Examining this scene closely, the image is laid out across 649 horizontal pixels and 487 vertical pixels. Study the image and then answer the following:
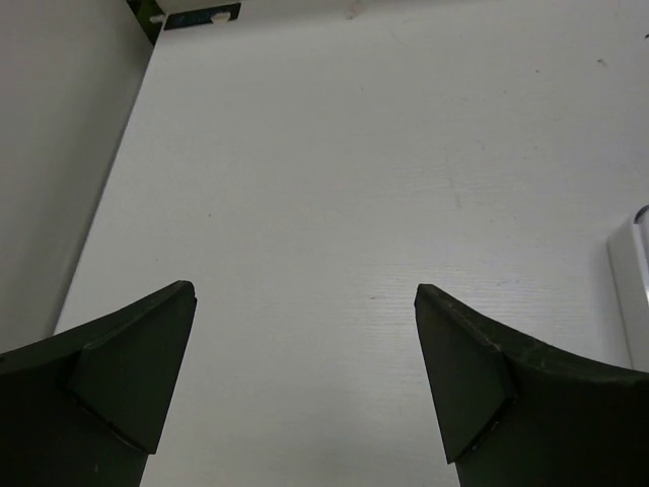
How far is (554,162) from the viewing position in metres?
0.334

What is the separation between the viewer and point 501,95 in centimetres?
37.2

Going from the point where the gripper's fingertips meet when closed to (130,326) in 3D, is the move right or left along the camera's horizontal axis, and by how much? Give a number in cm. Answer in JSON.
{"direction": "left", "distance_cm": 4.3}

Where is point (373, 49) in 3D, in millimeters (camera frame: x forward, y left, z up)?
(433, -62, 217)

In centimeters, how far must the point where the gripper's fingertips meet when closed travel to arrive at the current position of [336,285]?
18.8

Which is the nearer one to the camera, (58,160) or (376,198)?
(376,198)

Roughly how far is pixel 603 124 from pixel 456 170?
12.9cm

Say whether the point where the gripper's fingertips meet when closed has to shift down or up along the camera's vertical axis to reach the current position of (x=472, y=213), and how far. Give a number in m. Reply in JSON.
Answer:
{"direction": "up", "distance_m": 0.045}

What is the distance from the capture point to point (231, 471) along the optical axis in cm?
29.6

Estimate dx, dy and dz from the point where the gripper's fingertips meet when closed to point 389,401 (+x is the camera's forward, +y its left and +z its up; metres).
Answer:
(0.141, -0.059, -0.096)

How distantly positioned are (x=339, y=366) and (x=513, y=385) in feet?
0.803

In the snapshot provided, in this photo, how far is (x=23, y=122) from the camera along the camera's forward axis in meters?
0.401

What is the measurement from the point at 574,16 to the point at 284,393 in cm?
44.9

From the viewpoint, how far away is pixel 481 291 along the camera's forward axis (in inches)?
12.06

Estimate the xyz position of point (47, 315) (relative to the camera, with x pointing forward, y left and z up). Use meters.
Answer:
(0.427, 0.292, -0.073)

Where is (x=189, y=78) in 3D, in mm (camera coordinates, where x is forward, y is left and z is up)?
(483, 156, 206)

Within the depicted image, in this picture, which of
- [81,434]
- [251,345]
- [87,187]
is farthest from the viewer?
[87,187]

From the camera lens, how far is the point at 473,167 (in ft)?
1.147

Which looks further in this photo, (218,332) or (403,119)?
(403,119)

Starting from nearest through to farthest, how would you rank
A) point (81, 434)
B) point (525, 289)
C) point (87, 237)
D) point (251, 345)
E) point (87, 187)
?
point (81, 434), point (525, 289), point (251, 345), point (87, 237), point (87, 187)

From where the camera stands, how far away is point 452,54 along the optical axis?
1.329 feet

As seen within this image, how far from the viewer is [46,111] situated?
42.5 centimetres

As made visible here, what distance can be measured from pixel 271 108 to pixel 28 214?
0.276 meters

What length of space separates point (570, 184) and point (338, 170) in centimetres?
19.7

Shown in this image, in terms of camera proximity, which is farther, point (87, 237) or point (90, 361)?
point (87, 237)

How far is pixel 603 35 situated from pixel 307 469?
0.464m

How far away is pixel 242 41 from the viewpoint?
0.488 metres
